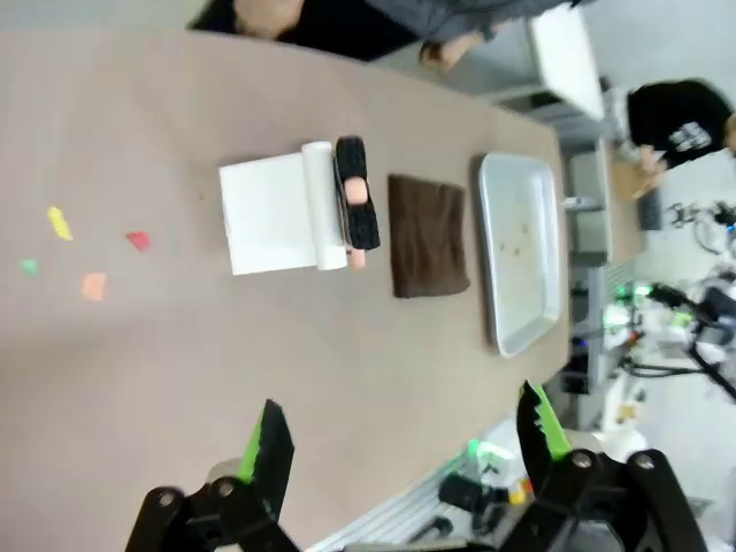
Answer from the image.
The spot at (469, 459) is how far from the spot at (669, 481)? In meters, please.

~0.970 m

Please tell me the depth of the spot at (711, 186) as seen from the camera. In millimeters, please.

~2612 mm

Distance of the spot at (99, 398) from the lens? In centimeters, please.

~29.0 cm

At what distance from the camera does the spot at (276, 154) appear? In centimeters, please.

~40.2 cm

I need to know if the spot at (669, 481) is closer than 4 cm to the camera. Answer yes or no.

no

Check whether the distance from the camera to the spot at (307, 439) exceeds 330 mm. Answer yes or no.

yes

